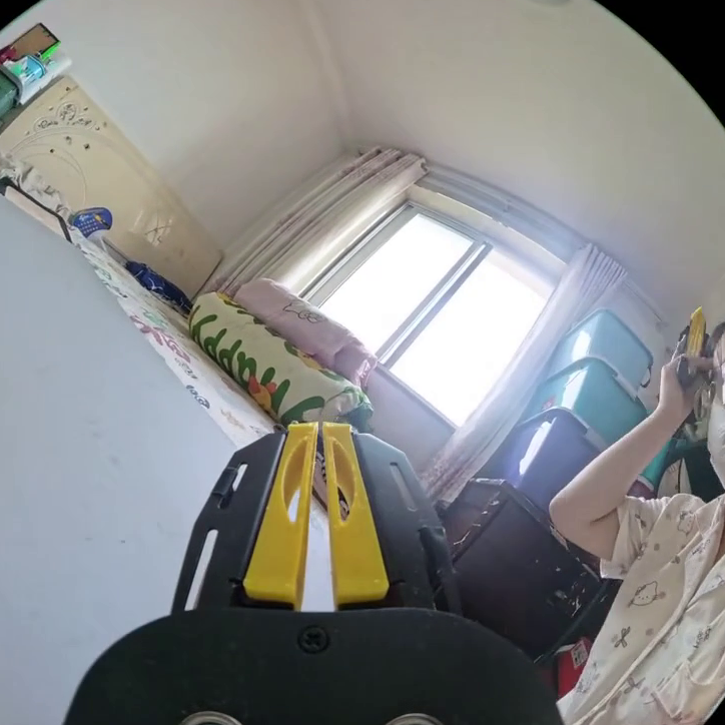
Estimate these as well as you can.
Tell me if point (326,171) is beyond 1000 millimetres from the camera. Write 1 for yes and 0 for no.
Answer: 1
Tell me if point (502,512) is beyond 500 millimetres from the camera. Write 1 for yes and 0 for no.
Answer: 1
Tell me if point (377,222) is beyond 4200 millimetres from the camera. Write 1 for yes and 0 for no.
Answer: 0
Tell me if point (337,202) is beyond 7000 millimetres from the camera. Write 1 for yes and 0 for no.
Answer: 0
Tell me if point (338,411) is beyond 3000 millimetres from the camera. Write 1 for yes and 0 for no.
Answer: 0
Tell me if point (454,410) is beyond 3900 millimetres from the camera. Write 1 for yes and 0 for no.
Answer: 0
